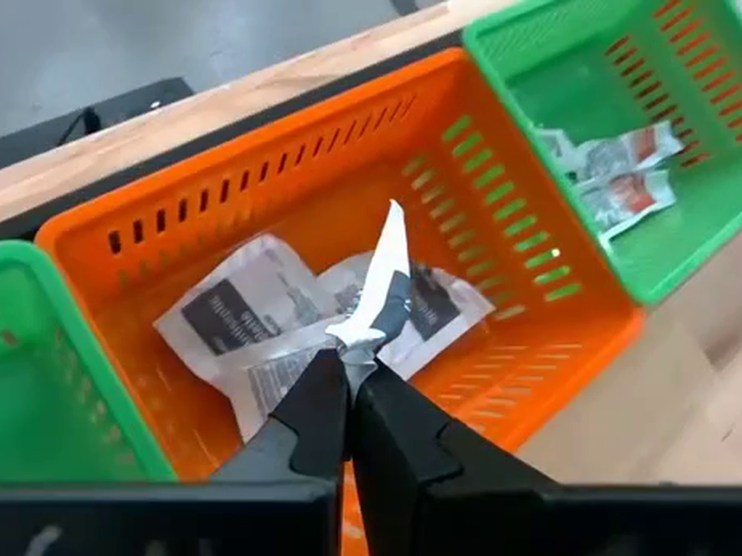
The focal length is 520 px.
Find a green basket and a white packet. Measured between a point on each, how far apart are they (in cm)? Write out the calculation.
Green basket: pixel (604, 66), depth ≈ 26.9 cm
White packet: pixel (258, 298), depth ≈ 17.9 cm
Offset across the image ≈ 21.1 cm
Depth offset = 26.9 - 17.9 = 9.0 cm
Total distance = sqrt(offset across the image^2 + depth offset^2) = sqrt(21.1^2 + 9.0^2) = 22.9 cm
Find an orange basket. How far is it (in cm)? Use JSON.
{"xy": [415, 141], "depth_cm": 20.4}
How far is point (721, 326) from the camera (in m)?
0.259
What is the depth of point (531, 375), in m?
0.169
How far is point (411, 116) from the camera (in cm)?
19.0
